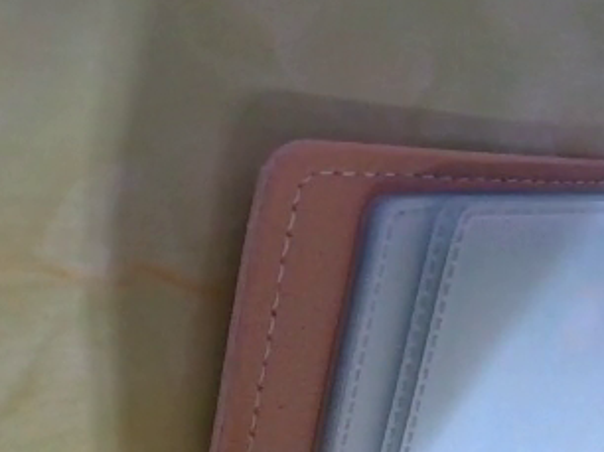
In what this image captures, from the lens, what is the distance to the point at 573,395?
0.119 meters

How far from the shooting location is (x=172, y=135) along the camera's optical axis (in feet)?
0.248

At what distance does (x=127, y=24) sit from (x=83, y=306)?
1.07 inches

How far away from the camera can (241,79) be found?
0.258 feet

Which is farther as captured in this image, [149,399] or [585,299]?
[585,299]

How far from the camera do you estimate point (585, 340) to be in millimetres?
117

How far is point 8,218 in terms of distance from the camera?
68 millimetres

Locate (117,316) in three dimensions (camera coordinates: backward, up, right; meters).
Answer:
(-0.077, -0.009, -0.019)

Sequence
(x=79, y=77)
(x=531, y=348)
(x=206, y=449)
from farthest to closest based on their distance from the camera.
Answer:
(x=531, y=348) > (x=206, y=449) > (x=79, y=77)

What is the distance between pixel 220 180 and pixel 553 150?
0.055m

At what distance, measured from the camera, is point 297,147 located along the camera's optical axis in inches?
3.21

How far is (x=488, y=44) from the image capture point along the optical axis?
9.8 centimetres

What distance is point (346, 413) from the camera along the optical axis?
9.3cm

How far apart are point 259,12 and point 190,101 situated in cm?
1.1

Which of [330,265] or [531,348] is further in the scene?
[531,348]

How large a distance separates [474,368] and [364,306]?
2.2cm

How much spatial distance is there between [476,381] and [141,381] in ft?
0.154

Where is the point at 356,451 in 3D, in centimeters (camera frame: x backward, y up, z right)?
(-9.5, -2.8, 0.7)

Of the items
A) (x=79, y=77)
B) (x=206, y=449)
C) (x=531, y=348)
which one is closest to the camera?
(x=79, y=77)

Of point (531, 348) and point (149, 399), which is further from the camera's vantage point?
point (531, 348)

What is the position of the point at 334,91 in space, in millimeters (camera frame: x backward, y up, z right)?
(-86, 14, 3)

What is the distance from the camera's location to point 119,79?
71 mm
